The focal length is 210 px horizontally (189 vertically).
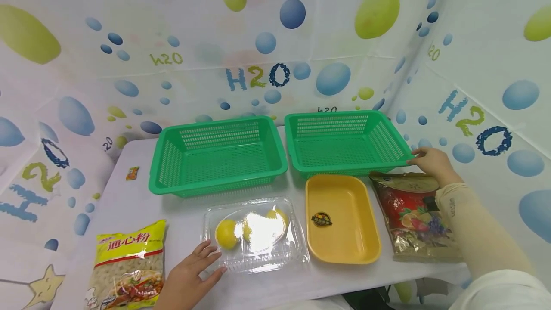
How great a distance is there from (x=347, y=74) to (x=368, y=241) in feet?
1.87

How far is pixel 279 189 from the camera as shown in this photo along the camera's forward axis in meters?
0.62

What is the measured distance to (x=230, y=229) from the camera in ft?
1.60

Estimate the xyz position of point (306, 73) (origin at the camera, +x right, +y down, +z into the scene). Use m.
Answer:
(0.081, -0.291, 0.670)

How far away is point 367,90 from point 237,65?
0.47 m

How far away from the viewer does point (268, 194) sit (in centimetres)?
60.4

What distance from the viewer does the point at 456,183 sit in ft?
1.31

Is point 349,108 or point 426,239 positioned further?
point 349,108

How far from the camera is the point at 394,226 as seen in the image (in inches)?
20.65

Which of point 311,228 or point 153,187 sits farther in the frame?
point 311,228

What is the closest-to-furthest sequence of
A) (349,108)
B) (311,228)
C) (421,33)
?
(311,228)
(421,33)
(349,108)

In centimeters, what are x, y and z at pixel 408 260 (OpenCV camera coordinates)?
(29.1, 26.9, 47.2)

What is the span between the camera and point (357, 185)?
60.6cm

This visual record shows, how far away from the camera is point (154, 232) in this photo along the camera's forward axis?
0.48m

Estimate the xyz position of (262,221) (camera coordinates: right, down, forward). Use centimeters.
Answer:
(-4.6, 18.1, 50.0)

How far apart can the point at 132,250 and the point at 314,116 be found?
0.62 m

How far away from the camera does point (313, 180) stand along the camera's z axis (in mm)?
607

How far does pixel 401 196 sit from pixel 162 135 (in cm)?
69.7

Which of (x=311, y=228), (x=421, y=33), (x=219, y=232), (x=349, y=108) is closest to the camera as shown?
(x=219, y=232)

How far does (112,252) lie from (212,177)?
0.28 m

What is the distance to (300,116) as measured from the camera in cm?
69.2

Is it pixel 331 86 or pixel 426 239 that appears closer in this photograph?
pixel 426 239

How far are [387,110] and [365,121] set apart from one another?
0.17 meters
